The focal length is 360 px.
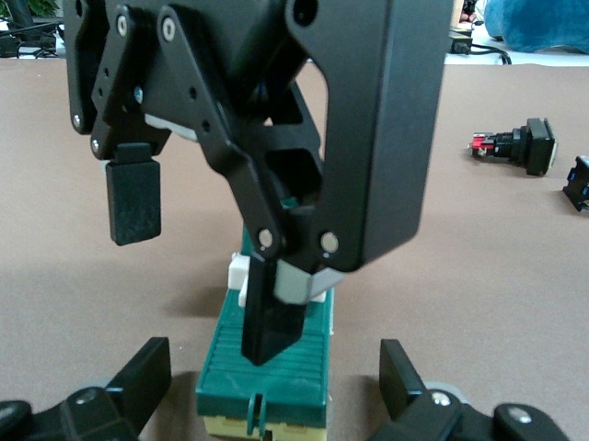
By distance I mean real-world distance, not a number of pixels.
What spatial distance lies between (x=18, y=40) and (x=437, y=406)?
0.99 m

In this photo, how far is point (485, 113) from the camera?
41.7 centimetres

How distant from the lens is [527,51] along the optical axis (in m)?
0.77

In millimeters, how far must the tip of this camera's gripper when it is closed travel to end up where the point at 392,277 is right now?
78

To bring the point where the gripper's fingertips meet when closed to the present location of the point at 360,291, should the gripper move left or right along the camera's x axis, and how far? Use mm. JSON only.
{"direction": "right", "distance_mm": 44}

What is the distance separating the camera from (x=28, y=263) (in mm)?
204

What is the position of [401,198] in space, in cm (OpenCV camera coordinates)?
(2.5, -0.6, 8.4)

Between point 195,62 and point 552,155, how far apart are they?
298 mm

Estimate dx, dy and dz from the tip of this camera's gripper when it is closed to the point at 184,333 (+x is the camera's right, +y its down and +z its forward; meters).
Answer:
(-0.042, -0.012, 0.001)

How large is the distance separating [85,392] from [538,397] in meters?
0.17

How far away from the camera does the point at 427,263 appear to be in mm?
206

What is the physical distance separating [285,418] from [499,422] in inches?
2.43

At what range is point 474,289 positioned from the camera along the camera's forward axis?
189 millimetres

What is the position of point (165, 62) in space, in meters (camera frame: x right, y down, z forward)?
(-0.040, -0.049, 0.108)

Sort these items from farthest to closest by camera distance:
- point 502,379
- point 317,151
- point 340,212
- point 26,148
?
1. point 26,148
2. point 502,379
3. point 317,151
4. point 340,212

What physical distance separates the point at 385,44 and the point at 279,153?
4.8 centimetres

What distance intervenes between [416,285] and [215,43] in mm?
153

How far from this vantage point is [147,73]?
11.5 cm

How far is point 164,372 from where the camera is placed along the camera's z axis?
0.473 ft

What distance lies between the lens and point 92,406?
10.2cm

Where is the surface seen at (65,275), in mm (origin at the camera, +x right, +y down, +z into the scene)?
(-128, 28, 196)

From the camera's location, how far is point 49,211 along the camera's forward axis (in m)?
0.25

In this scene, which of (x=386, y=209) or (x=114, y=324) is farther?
(x=114, y=324)

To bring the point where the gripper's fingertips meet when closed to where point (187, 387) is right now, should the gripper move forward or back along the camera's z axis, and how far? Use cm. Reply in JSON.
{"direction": "back", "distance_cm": 2.0}

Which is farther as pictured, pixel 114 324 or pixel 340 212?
pixel 114 324

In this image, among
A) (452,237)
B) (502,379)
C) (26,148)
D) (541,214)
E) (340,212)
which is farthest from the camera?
(26,148)
